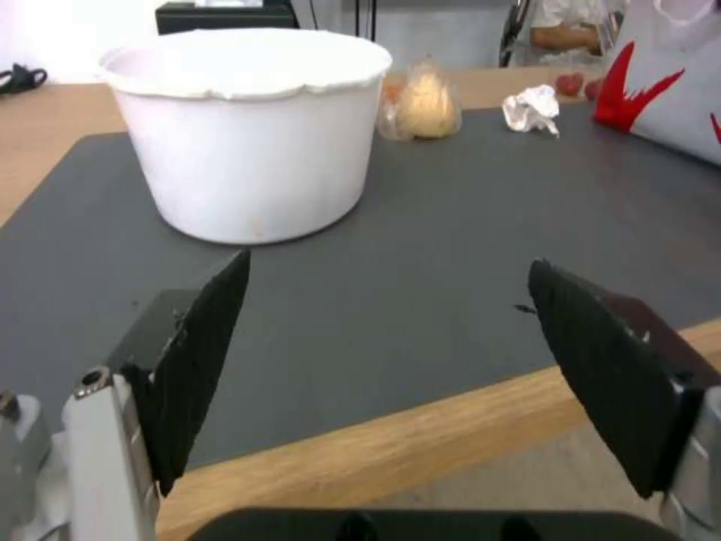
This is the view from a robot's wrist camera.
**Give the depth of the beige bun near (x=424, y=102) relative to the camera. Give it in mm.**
The camera is 441 mm from the beige bun near (x=424, y=102).

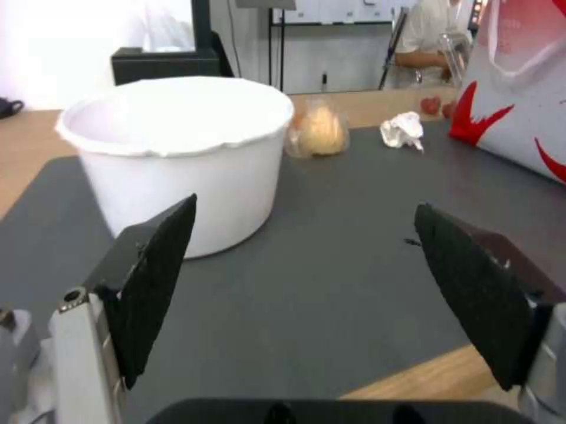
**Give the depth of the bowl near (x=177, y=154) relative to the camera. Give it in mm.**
The camera is 213 mm from the bowl near (x=177, y=154).

